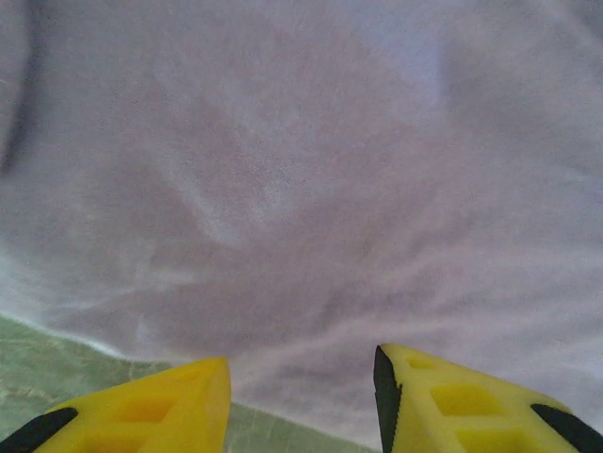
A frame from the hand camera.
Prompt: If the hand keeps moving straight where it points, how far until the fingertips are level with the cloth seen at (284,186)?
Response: Looks like 3.7 centimetres.

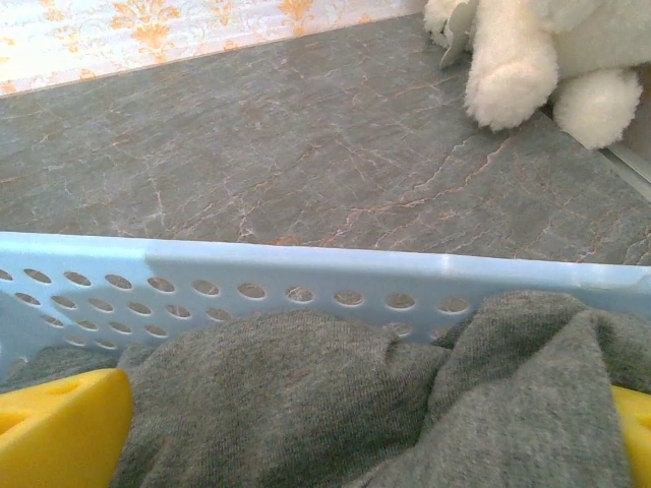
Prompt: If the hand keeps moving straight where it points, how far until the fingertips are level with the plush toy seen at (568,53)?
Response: Looks like 20.6 centimetres.

